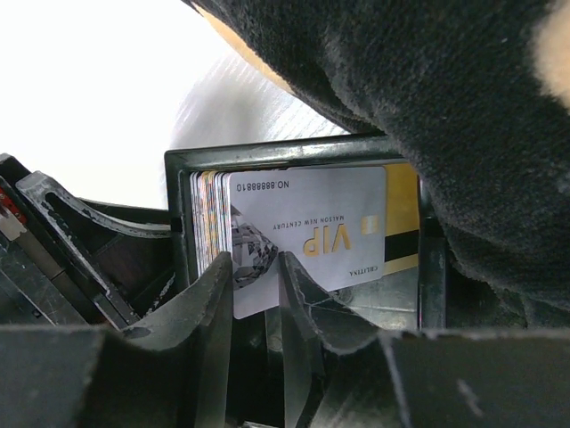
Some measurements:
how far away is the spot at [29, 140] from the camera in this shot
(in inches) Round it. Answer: 12 in
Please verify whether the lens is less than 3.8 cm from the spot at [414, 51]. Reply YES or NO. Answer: NO
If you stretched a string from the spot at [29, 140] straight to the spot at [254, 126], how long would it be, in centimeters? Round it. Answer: 21 cm
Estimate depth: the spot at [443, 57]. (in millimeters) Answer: 70 mm
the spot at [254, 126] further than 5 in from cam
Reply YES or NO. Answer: YES
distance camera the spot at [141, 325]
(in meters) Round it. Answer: 0.08 m
